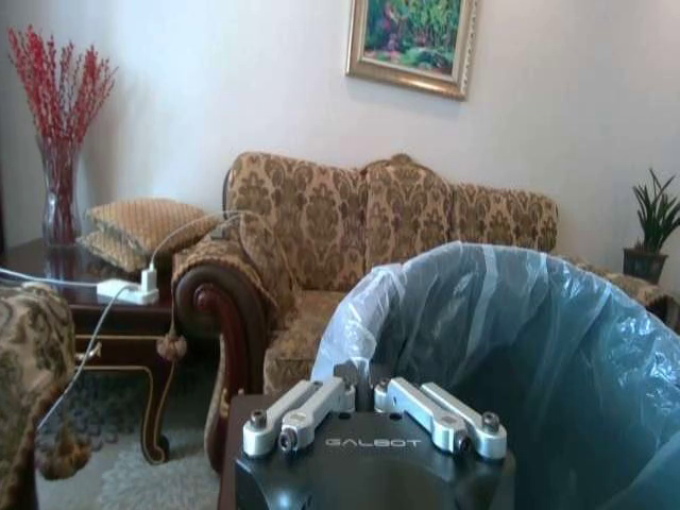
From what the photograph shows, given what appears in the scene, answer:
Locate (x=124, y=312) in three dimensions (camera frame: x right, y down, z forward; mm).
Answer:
(-767, 148, 1199)

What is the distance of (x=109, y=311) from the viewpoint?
3.910ft

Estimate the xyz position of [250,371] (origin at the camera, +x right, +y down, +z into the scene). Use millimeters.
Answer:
(-344, 313, 1256)

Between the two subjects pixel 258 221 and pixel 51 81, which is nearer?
pixel 258 221

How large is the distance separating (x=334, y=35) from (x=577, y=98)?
173.4cm

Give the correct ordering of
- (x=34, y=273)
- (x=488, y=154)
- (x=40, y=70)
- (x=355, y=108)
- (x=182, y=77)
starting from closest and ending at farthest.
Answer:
(x=34, y=273) → (x=40, y=70) → (x=182, y=77) → (x=355, y=108) → (x=488, y=154)

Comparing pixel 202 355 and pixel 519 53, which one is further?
pixel 519 53

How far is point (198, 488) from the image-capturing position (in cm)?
121.6

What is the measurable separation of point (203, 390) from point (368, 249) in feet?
3.26

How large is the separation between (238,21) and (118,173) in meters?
0.90

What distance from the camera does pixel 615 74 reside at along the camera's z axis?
2.43m

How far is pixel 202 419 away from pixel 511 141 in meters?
2.25

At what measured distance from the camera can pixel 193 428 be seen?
1456mm

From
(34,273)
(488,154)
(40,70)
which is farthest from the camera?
(488,154)

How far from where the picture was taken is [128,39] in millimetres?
1780

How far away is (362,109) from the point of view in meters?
2.11

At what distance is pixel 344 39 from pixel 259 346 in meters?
1.45

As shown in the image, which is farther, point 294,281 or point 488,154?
point 488,154

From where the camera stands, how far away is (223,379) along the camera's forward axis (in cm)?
122.8

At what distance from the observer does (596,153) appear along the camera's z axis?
8.185 feet

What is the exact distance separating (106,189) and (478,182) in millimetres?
2246

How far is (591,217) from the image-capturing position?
2566 mm

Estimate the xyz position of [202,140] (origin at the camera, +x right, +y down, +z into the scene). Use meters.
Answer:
(-0.794, -0.485, 1.926)
